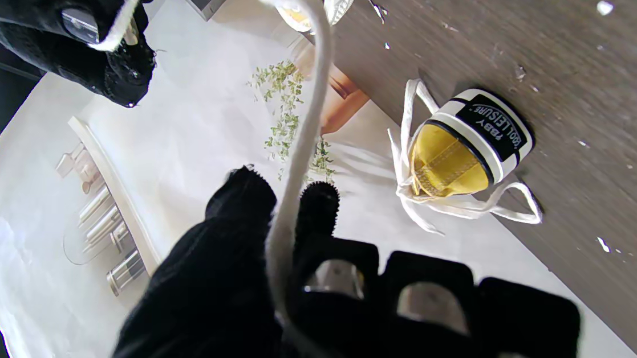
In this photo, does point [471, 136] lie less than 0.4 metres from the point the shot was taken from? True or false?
true

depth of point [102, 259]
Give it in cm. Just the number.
67.4

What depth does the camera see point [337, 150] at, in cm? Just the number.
54.8

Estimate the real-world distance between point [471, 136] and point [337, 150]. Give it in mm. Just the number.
372

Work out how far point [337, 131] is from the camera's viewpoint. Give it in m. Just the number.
0.555

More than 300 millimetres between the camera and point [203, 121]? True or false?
true

